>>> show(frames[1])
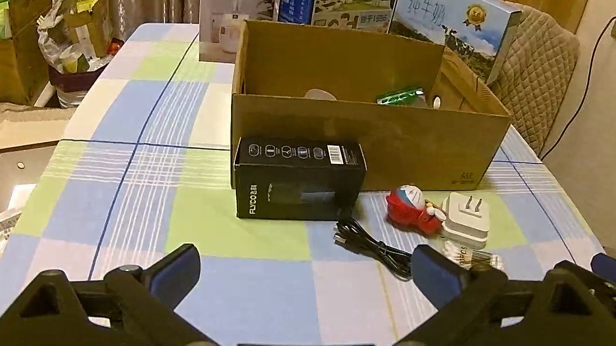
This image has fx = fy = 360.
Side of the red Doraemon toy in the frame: right.
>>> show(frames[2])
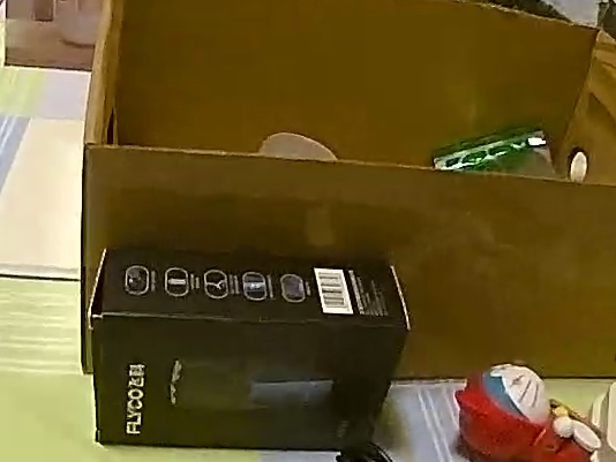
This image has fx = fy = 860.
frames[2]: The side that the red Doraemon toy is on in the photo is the right.
